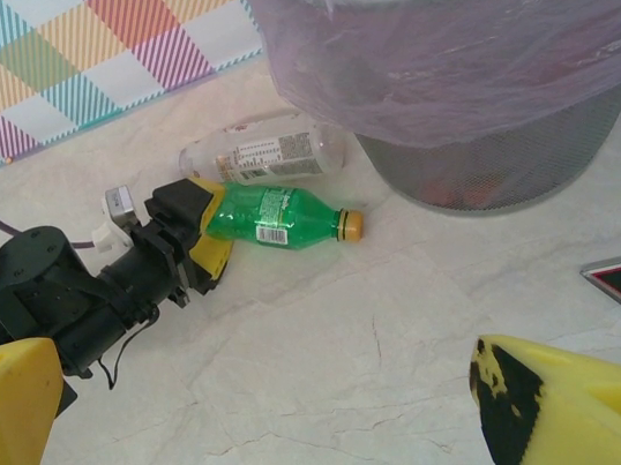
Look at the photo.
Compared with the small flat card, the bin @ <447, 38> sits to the left in the photo.
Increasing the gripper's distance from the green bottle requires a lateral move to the left.
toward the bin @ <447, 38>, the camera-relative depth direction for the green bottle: closer
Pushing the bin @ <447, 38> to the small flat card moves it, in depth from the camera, farther
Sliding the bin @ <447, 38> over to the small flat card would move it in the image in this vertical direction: down.
